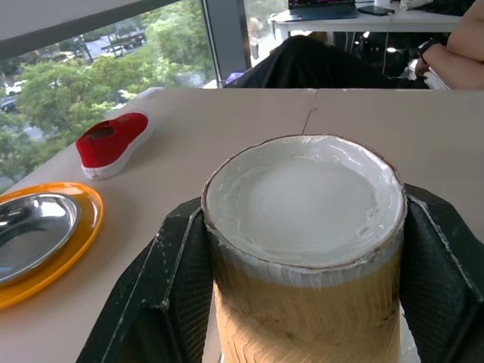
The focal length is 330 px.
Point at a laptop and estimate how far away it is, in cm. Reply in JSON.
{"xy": [320, 3], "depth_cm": 98.3}
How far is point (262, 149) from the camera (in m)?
0.106
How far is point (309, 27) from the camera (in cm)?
98.0
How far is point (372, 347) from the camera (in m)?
0.083
